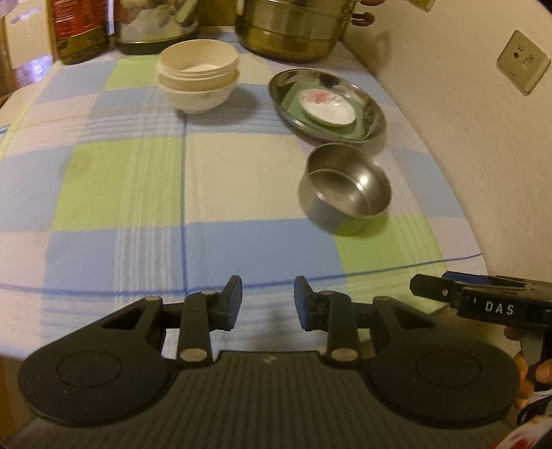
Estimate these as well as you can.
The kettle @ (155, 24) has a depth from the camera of 402 mm.
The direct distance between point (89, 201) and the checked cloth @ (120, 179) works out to 51 mm.
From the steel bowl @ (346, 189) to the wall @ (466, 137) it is 284 mm.
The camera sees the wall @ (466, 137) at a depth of 358 mm.
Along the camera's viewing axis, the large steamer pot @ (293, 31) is 435 mm out.
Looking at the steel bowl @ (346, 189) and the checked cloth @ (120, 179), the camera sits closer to the checked cloth.
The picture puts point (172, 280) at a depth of 244 mm.
